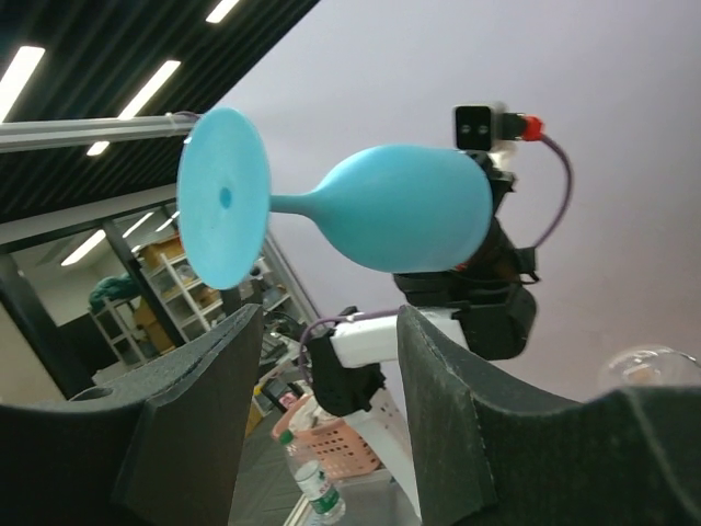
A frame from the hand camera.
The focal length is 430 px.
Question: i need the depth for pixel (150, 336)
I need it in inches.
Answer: about 163.6 in

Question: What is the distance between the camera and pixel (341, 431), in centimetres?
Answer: about 93.7 cm

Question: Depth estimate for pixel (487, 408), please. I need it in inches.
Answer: about 2.5 in

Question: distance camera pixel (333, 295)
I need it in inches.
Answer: about 37.1 in

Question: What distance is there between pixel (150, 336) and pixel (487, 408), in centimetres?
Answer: about 459.1 cm

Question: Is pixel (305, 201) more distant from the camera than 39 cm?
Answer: no

